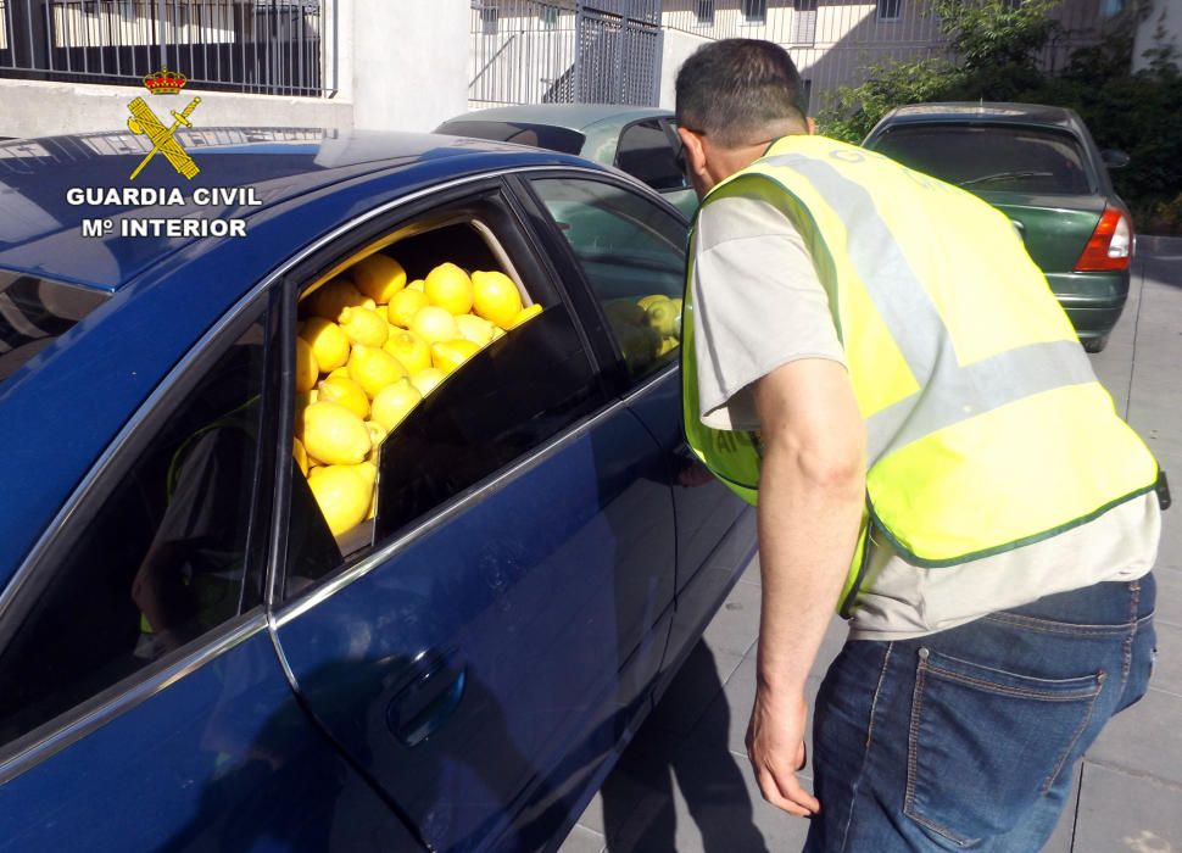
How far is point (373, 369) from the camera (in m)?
2.191
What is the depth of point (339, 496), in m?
1.808
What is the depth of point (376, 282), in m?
2.510
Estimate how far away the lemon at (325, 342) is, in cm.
215.6
